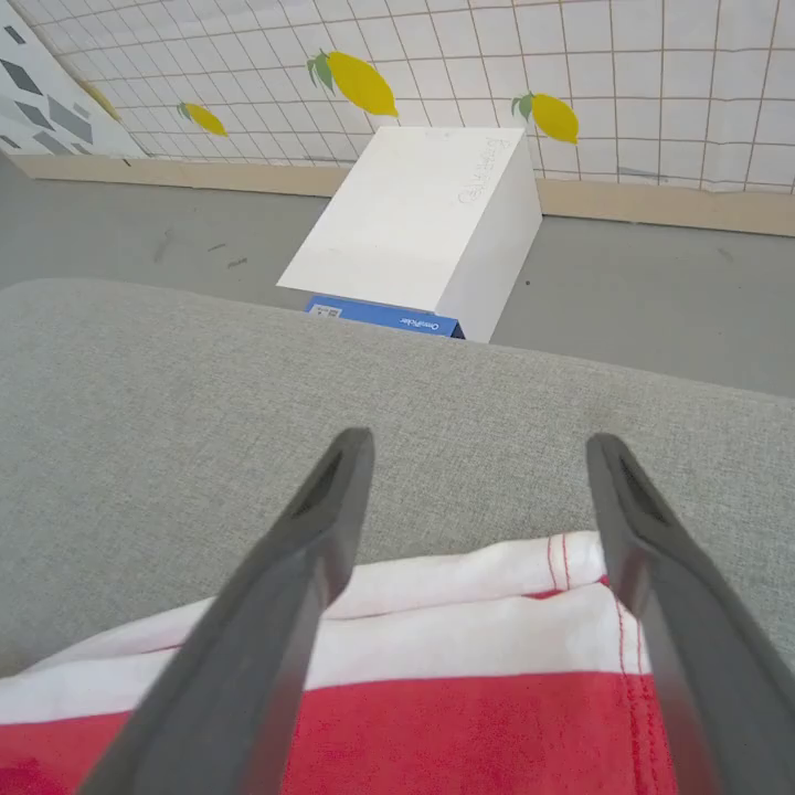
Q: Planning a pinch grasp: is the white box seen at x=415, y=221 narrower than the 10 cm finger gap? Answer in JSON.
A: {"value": false}
